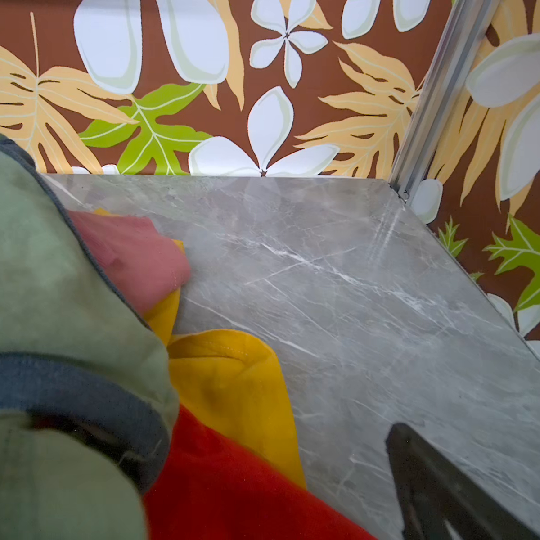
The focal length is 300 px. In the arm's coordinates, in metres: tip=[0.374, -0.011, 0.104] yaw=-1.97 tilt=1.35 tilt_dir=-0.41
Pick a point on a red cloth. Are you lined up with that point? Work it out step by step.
Red cloth: at (143, 263)
Going straight down, the gripper lands at: (225, 527)
Gap right in the picture ≈ -0.060 m
Gap up in the picture ≈ 0.127 m
Picture right, in the arm's axes = (cos(yaw), sin(yaw)) = (cos(-1.97), sin(-1.97)) = (-0.389, -0.921)
Picture up, in the arm's axes = (-sin(yaw), cos(yaw)) = (0.921, -0.389)
Move = gap right × picture right + gap up × picture up = -0.060 × (-0.389, -0.921) + 0.127 × (0.921, -0.389) = (0.140, 0.006) m
New position = tip + move = (0.374, -0.011) + (0.140, 0.006) = (0.514, -0.005) m
Distance to move = √(0.140² + 0.006²) = 0.140 m
Lined up (within 0.02 m)? 0.140 ≥ 0.02, so no
